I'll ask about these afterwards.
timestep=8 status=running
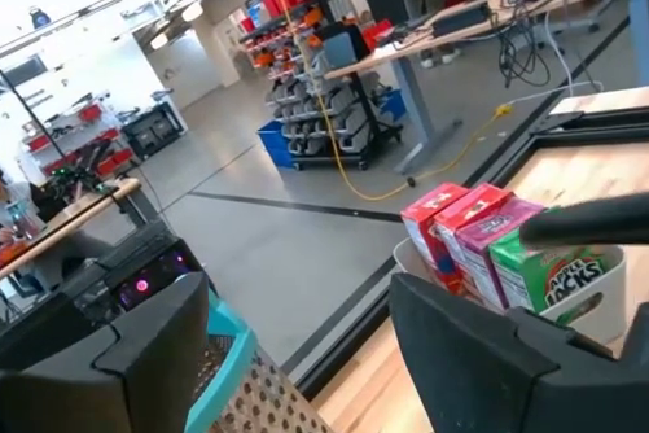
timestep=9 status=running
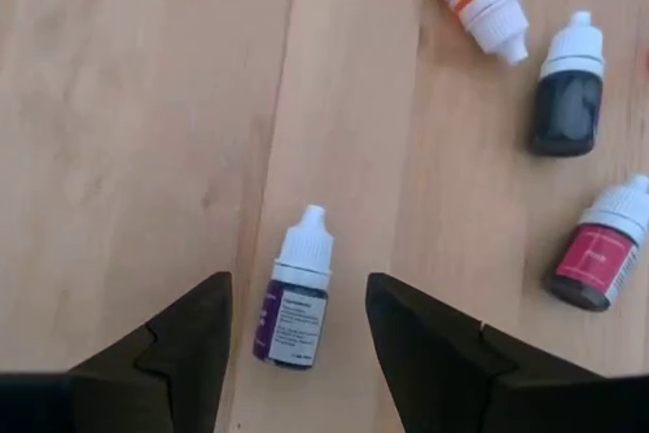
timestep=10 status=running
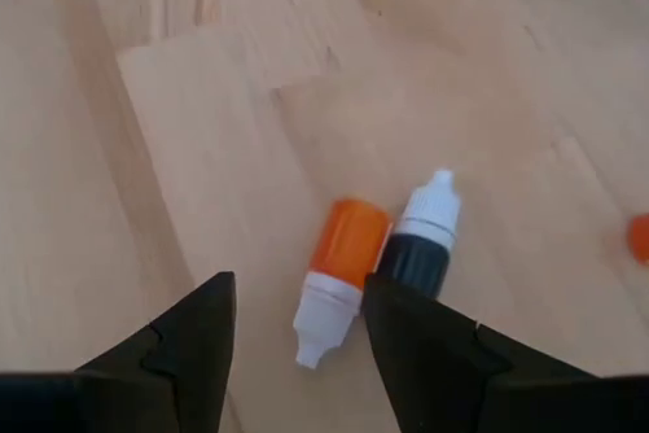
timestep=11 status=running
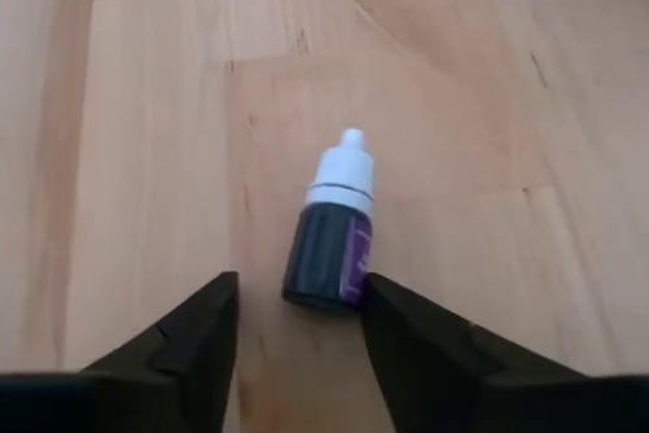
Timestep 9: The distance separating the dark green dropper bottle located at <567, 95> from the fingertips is 4 inches.
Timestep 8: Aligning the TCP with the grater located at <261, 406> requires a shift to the left.
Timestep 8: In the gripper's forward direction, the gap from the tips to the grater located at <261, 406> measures 6 inches.
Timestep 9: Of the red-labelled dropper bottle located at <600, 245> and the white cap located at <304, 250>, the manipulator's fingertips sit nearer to the white cap.
